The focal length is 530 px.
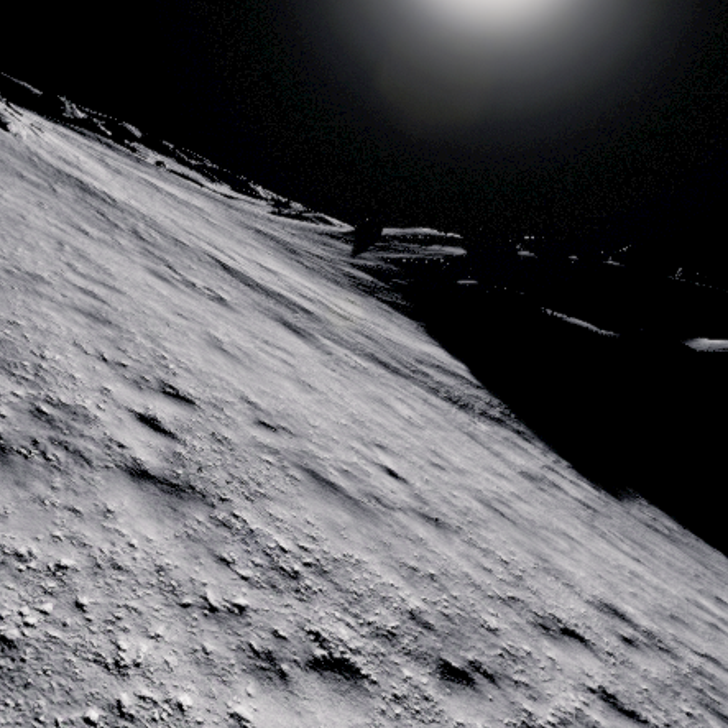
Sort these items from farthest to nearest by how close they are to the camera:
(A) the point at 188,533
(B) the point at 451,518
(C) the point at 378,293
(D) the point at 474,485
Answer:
(C) the point at 378,293
(D) the point at 474,485
(B) the point at 451,518
(A) the point at 188,533

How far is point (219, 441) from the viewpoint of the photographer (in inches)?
245

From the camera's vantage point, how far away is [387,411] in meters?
12.2

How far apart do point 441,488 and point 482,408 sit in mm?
11551

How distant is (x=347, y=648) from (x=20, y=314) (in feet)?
18.7

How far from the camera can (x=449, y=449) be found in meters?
12.0

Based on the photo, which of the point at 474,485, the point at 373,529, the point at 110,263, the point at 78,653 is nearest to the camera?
the point at 78,653

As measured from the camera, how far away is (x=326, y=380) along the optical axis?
11.9 meters

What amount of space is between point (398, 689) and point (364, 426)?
628 cm

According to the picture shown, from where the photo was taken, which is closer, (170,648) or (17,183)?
(170,648)

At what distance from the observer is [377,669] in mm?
4063

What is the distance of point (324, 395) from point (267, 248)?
1001 inches

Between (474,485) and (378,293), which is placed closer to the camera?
(474,485)

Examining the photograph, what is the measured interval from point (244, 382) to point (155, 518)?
4597mm

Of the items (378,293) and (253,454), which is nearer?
(253,454)

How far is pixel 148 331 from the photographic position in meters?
8.48

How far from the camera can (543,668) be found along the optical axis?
5.52m

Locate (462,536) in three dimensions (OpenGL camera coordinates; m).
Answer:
(1.42, -2.55, -7.68)

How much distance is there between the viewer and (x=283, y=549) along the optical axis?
4872 millimetres

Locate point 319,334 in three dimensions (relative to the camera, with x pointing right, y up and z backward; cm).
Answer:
(-149, 89, -1717)

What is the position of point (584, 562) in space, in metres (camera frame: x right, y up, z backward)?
(3.90, -3.60, -9.61)

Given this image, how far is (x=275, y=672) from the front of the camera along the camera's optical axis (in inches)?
135

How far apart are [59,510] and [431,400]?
45.4 ft
